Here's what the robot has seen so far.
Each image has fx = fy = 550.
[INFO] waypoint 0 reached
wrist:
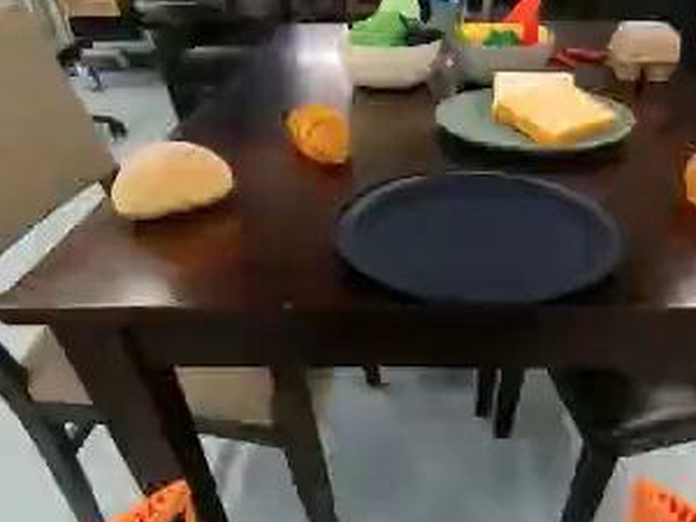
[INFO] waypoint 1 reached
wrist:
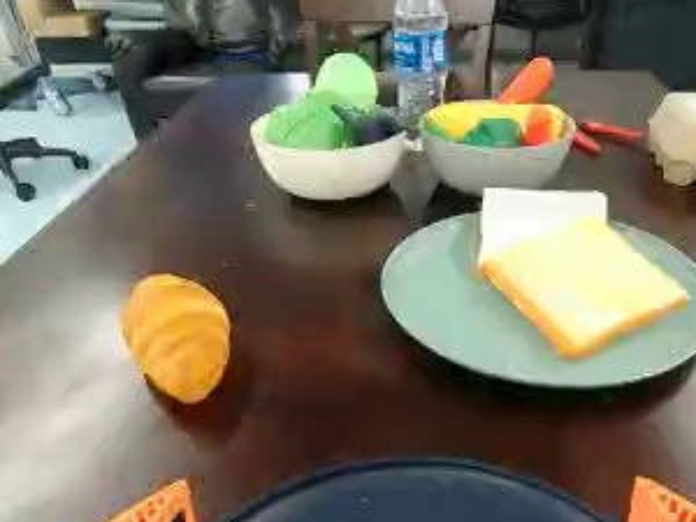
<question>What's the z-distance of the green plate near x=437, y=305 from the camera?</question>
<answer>431 mm</answer>
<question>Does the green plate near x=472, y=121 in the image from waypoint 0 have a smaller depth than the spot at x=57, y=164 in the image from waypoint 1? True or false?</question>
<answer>True</answer>
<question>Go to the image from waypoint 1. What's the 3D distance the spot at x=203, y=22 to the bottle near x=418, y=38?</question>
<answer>2422 mm</answer>
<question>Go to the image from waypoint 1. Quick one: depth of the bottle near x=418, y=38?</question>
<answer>699 mm</answer>
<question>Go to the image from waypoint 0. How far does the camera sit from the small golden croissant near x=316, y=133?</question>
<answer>688 mm</answer>
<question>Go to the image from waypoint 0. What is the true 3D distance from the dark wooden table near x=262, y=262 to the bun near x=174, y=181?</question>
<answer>132 mm</answer>
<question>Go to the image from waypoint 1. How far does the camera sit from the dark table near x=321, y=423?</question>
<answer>338 mm</answer>
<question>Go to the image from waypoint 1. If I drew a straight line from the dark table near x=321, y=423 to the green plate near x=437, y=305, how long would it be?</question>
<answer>143 mm</answer>
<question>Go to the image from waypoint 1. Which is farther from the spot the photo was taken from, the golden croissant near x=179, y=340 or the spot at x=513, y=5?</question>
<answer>The spot at x=513, y=5</answer>
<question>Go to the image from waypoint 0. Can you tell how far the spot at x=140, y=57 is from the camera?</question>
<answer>4500 mm</answer>
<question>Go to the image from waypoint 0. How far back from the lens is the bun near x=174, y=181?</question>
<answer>564 mm</answer>
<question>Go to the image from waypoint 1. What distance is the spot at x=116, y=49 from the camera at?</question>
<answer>2545 mm</answer>
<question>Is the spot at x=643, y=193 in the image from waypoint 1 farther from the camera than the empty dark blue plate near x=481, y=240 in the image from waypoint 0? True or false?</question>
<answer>True</answer>
